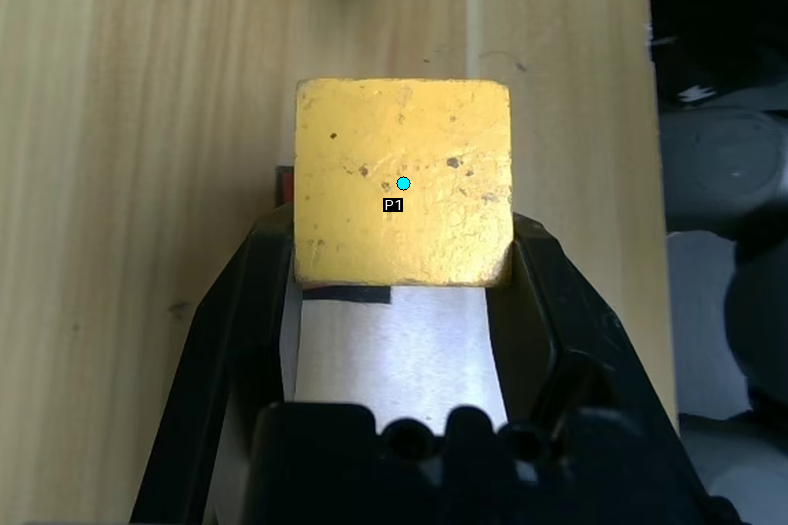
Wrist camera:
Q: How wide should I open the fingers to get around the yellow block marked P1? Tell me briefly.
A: roughly 0.042 m
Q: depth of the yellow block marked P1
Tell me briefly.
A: Depth: 0.103 m.
